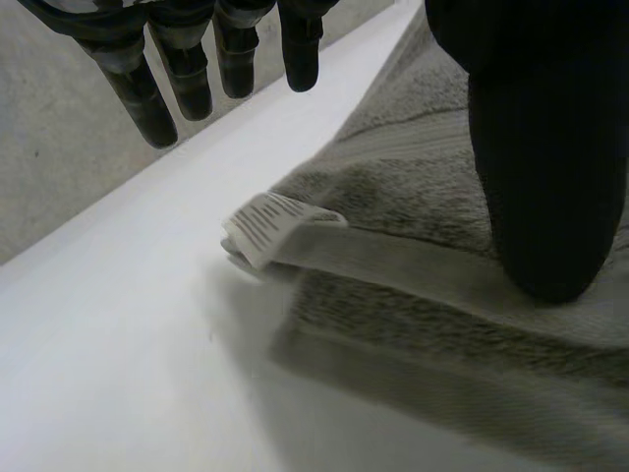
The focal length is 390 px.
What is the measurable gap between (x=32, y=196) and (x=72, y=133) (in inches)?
4.27

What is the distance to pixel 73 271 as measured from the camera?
0.385m

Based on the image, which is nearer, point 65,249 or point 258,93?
point 65,249

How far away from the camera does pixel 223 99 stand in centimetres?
65.7

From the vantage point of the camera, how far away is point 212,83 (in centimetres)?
64.1

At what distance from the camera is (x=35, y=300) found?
36.4cm

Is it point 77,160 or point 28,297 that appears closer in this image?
point 28,297

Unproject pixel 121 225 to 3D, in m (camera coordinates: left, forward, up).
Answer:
(0.219, 0.434, 0.015)

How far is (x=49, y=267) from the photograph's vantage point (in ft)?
1.422

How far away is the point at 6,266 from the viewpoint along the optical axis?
0.529 metres

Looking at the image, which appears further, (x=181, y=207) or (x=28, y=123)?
(x=28, y=123)

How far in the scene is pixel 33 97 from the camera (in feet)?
1.741

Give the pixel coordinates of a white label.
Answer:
(270,224)

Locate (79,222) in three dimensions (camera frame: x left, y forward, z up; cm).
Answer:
(33.5, 54.2, 2.3)

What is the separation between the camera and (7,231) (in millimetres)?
556

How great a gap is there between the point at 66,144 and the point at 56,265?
23.1 cm

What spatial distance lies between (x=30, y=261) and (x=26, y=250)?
0.094 metres

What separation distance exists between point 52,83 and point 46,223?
0.203 m
